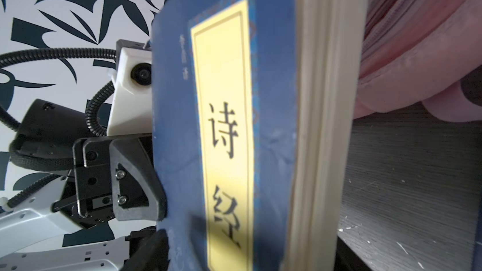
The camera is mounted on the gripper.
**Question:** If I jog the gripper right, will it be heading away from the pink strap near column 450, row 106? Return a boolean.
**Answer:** False

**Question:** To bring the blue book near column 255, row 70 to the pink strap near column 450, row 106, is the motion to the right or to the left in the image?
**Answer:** Right.

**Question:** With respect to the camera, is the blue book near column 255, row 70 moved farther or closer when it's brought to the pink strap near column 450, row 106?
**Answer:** Farther.

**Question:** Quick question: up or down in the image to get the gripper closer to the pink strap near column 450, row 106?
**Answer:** Up.

